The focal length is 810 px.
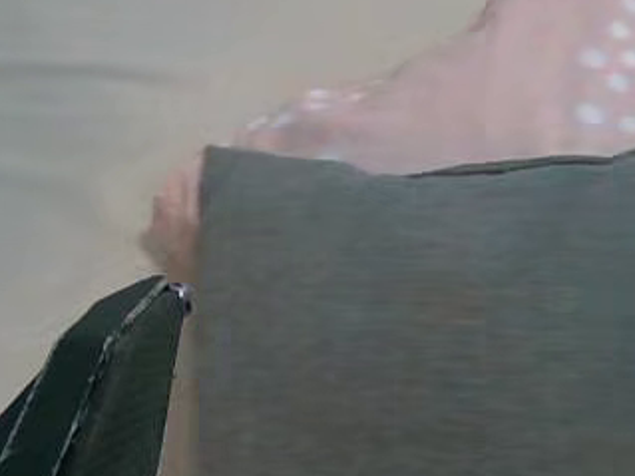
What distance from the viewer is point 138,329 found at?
9.6 cm

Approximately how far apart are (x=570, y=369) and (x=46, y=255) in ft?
1.353

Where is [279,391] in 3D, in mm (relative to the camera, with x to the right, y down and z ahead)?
(-13, 54, 289)

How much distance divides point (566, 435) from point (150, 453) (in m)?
0.160

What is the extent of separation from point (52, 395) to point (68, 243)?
0.499 metres

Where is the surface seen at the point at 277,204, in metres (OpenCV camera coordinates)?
(-0.016, -0.014, 0.337)

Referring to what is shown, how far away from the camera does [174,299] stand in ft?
0.362

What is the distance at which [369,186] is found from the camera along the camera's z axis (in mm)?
322

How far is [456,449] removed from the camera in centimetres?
24.3

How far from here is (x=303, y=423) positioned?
0.278 meters

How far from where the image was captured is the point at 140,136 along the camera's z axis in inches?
24.45

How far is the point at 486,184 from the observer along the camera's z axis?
300 mm

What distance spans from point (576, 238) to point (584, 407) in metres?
0.058

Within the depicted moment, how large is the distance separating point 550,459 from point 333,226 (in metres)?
0.122

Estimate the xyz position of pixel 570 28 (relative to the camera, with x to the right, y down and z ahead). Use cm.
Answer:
(13.9, -11.4, 43.3)

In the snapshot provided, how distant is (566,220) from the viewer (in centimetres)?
26.6

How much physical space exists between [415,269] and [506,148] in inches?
5.57

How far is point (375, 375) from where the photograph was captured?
26.5 cm
